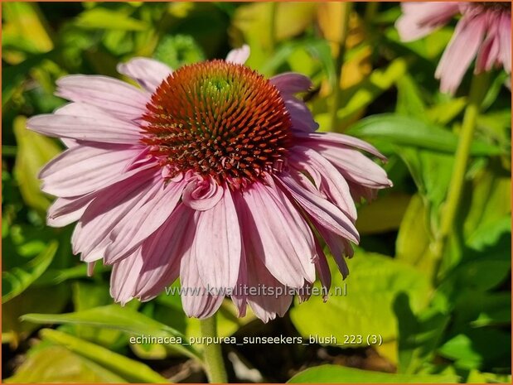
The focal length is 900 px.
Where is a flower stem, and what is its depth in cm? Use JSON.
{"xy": [461, 162], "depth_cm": 27.9}
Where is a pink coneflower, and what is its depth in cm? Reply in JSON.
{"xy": [204, 183], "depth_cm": 21.3}
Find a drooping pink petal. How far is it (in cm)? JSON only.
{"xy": [85, 125], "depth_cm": 21.8}
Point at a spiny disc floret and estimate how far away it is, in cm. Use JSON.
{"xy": [218, 123], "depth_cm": 21.9}
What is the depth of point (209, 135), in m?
0.218
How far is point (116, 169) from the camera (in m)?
0.216
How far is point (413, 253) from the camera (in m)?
0.311
